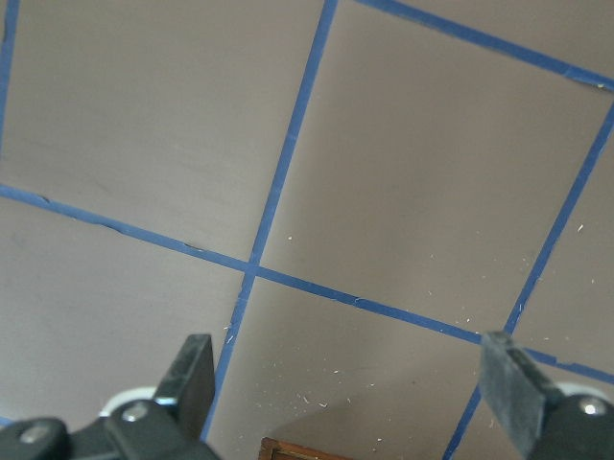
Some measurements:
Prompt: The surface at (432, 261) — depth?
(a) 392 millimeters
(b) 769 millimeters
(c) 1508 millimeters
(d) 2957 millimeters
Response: (a)

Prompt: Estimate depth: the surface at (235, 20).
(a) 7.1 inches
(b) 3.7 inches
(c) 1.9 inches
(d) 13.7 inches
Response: (d)

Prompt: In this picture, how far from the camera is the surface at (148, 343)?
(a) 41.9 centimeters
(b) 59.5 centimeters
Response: (a)

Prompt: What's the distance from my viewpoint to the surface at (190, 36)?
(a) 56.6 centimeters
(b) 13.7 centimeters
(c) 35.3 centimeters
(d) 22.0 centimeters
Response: (c)

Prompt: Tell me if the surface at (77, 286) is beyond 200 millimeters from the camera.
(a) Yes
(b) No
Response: (a)

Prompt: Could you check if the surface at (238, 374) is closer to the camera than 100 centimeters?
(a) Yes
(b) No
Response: (a)

